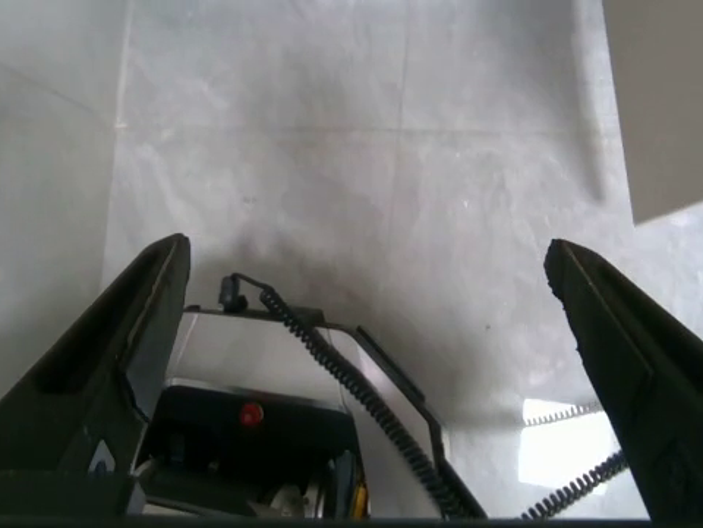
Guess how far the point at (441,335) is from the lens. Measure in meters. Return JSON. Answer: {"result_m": 0.769}
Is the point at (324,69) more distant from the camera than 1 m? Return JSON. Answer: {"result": false}
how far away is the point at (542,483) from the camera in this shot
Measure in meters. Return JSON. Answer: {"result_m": 0.730}
